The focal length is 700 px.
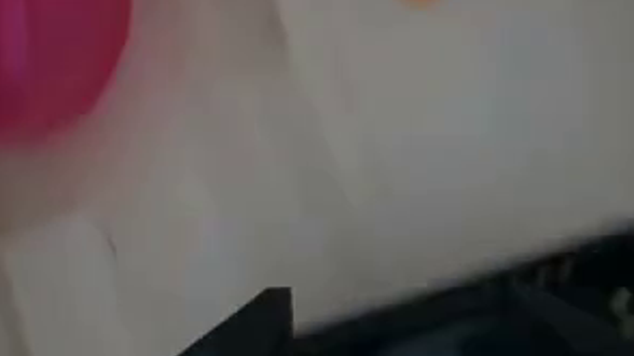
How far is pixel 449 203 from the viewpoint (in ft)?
0.742

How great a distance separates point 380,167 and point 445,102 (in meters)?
0.030

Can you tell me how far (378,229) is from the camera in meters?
0.232

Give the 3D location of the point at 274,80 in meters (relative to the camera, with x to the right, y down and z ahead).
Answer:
(-0.014, -0.033, 0.245)

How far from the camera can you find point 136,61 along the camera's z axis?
10.23 inches

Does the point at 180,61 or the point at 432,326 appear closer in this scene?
the point at 432,326

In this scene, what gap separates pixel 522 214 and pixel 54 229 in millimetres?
167

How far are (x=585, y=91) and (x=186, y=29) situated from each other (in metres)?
0.138

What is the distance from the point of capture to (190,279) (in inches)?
9.75

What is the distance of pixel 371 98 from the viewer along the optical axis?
0.236 m

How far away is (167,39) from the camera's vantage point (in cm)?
25.7

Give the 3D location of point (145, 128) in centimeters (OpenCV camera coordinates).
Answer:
(-6.2, -1.8, 25.7)

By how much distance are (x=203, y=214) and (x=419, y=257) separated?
7.7cm

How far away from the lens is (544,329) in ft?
0.295

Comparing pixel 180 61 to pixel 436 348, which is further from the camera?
pixel 180 61

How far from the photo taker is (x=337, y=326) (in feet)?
0.759

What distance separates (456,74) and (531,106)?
0.026 m

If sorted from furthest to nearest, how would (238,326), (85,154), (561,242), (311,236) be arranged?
(85,154)
(311,236)
(561,242)
(238,326)

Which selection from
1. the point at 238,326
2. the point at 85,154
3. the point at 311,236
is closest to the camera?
the point at 238,326

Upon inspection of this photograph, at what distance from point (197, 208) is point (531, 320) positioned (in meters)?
0.169

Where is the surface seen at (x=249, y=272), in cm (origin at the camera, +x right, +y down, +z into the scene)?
(-2.3, 3.3, 24.2)

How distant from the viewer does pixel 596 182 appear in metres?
0.215

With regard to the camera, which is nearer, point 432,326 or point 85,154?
point 432,326
